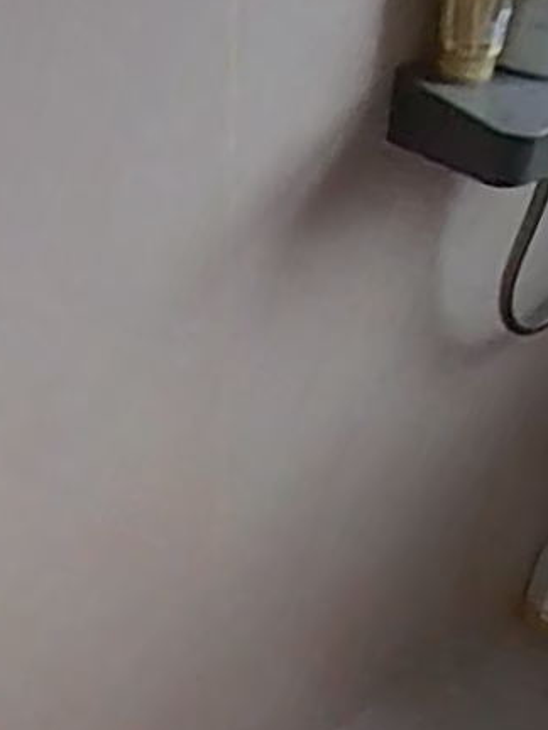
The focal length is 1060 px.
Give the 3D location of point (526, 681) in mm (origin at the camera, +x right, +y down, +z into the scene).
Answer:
(427, 535, 1742)

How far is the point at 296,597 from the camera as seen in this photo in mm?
1528

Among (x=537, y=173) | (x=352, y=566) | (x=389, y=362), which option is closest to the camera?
(x=537, y=173)

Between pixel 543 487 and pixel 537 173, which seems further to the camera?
pixel 543 487

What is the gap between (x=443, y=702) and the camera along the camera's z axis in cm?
178.6

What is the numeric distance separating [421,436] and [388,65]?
19.77 inches

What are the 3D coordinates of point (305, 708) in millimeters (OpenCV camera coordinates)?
(49, 529, 1576)

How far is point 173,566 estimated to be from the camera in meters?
1.531

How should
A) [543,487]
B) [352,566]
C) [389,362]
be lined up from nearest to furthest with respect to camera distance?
[389,362] → [352,566] → [543,487]

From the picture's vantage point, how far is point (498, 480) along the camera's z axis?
165.6cm

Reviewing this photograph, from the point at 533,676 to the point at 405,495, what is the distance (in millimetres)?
542

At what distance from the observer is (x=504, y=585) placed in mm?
1736

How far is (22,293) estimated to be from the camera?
1.191 metres

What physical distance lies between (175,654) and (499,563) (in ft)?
1.795

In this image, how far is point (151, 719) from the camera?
1.608 meters

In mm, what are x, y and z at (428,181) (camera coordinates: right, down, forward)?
(131, -152, 929)

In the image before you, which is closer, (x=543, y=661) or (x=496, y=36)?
(x=496, y=36)

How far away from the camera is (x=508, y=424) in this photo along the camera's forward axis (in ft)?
5.476

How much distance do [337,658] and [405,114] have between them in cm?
92.7

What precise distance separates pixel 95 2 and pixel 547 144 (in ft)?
1.172

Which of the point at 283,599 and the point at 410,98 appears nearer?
the point at 410,98

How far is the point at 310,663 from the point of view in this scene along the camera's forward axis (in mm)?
1558

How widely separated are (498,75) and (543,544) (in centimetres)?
98.1
